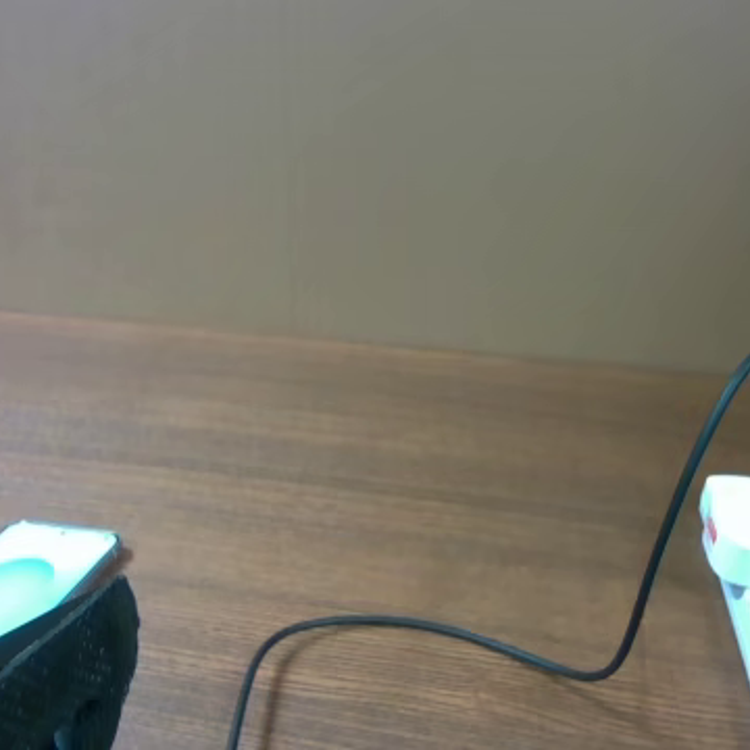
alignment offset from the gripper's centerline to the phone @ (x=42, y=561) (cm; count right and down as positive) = -22, 17
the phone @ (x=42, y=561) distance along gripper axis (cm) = 21
